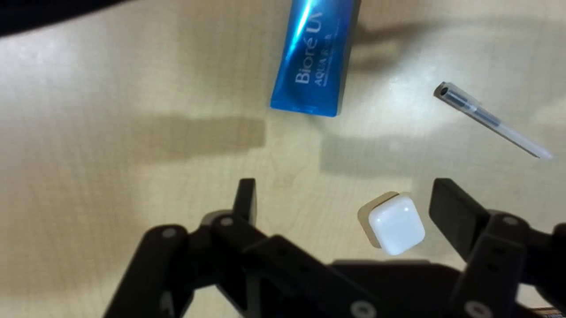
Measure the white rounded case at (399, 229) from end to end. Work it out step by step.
Physical size ≈ 5.2 cm
Endpoints: (384, 201), (409, 248)
Apparent size = √((409 − 384)² + (248 − 201)²) = 53 px
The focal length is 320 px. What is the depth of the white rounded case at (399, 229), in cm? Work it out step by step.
Distance = focal length × physical size / apparent size = 320 × 5.2 / 53 = 31.4 cm
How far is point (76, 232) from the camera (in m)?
0.27
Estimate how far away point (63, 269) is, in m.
0.28
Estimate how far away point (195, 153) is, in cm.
26.6
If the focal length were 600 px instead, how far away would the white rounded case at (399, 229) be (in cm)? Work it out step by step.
Distance = focal length × physical size / apparent size = 600 × 5.2 / 53 = 58.9 cm
